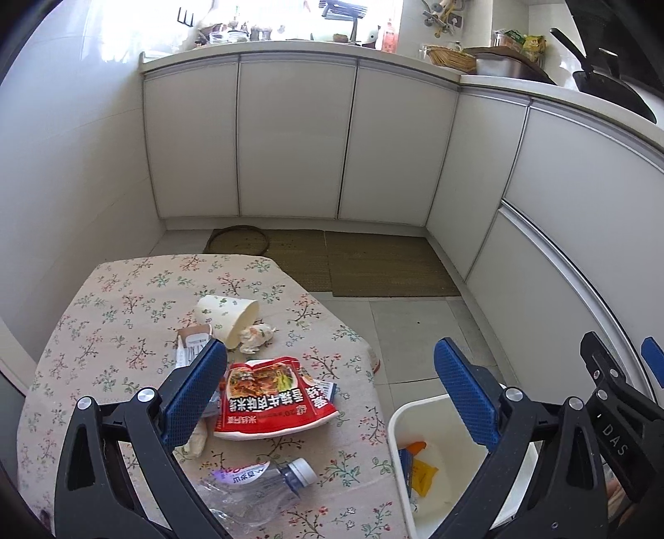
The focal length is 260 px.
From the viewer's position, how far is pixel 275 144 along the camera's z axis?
2.661ft

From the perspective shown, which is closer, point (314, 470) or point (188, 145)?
point (314, 470)

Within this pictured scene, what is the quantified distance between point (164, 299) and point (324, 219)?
76.9cm

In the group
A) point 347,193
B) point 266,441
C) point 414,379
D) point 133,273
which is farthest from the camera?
point 347,193

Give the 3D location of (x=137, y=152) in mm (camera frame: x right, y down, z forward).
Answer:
(-725, -442, 673)

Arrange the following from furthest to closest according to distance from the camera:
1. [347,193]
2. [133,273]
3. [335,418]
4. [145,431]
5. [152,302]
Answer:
[347,193]
[133,273]
[152,302]
[335,418]
[145,431]

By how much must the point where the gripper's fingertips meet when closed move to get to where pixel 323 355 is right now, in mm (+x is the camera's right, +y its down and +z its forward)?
(-12, 85, 218)

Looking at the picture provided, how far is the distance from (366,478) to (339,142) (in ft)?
3.024

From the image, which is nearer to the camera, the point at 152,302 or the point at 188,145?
the point at 152,302

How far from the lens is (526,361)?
0.477 m

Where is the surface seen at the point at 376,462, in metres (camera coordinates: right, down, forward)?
(0.051, 0.220, 0.231)

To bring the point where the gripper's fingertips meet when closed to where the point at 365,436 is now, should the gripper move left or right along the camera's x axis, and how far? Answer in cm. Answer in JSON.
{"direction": "right", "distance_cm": 4.1}

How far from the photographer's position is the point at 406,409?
28.7 centimetres

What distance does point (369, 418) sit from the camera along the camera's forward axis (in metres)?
0.278

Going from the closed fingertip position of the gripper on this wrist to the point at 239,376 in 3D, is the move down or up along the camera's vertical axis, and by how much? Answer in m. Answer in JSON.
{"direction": "down", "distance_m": 0.079}

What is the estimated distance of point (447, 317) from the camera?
0.779 metres

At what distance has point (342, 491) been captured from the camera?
0.202 meters

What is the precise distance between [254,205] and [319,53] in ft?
2.055

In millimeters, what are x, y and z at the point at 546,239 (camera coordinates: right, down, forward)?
(496, -73, 434)

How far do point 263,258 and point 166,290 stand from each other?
0.202 m

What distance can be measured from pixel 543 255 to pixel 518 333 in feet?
0.698

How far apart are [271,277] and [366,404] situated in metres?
0.276

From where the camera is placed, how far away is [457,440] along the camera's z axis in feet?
1.274

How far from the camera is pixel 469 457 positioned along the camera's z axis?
1.131ft

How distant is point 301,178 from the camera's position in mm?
904

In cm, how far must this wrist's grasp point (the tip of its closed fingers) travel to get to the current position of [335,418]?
20.4
